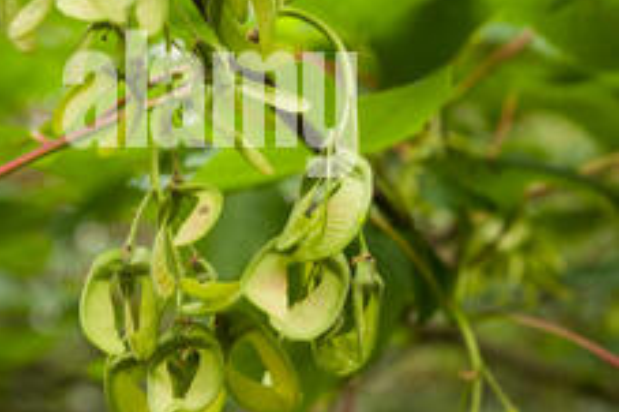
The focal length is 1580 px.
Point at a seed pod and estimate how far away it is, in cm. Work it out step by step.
Location: (355, 326)
Opposite edges: (339, 375), (374, 263)
Span in the image = √((374 - 339)² + (375 - 263)²) = 117 px
Real span ≈ 2.6 cm
Depth = focal length · real span / span in the image = 1580 · 2.6 / 117 = 35.1 cm
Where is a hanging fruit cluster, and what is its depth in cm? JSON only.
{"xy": [170, 279], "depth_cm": 33.8}
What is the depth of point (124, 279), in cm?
34.7
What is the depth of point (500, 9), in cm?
51.3
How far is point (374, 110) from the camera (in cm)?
42.7
